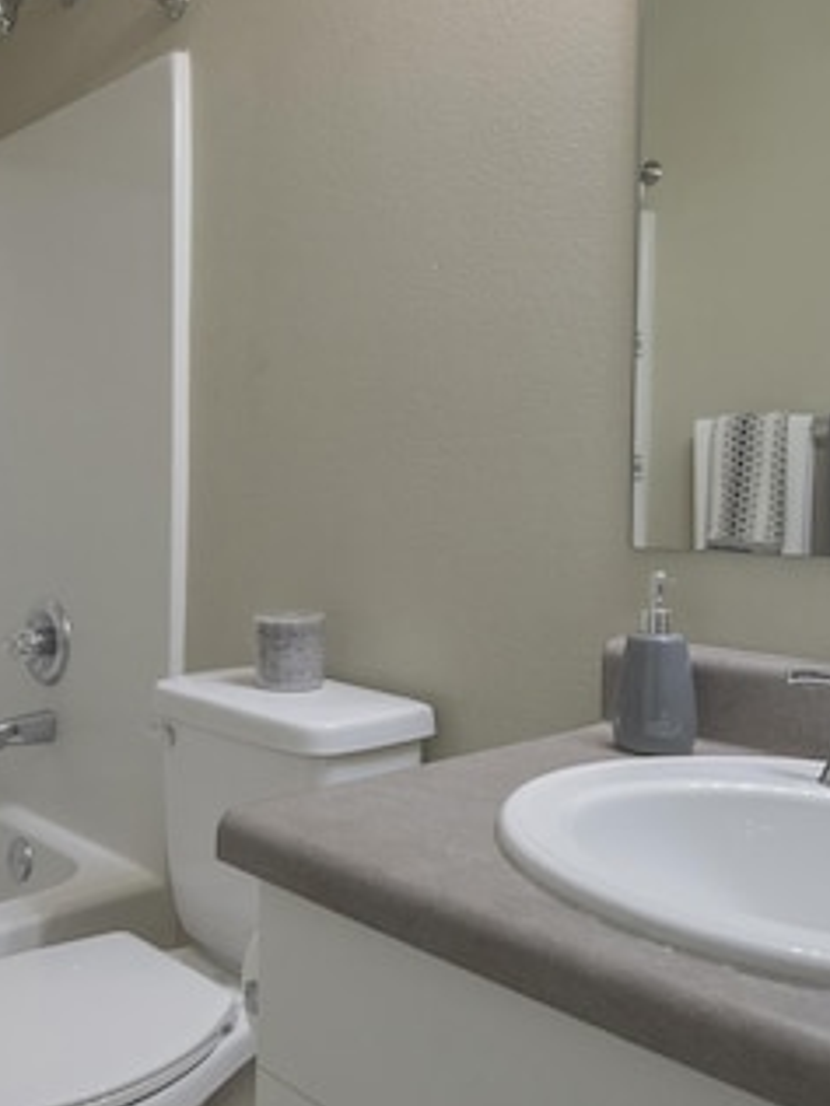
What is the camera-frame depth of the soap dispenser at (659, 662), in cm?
90.8
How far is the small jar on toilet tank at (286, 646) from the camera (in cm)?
132.4
